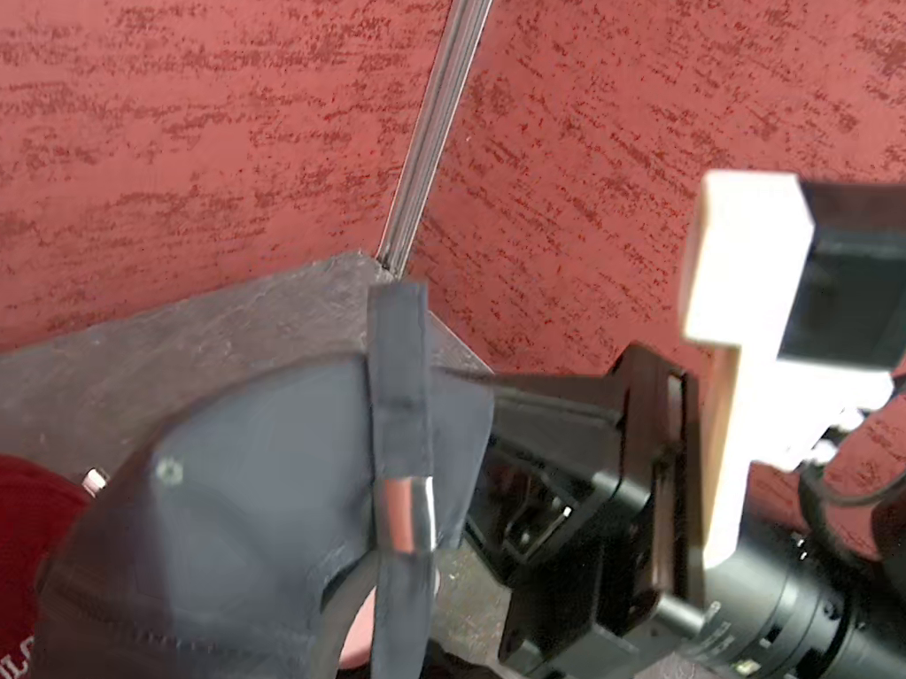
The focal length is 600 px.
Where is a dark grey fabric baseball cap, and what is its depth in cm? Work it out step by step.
Position in the image: (295, 491)
Edge pixels: (66, 540), (426, 640)
Apparent size = sqrt((426 - 66)**2 + (640 - 540)**2) = 374 px
True size ~ 10.1 cm
Depth = focal length * true size / apparent size = 600 * 10.1 / 374 = 16.2 cm
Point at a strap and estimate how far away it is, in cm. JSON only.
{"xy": [401, 425], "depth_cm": 16.6}
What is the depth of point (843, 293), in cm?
12.0
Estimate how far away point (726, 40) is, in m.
0.572
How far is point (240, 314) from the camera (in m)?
0.718
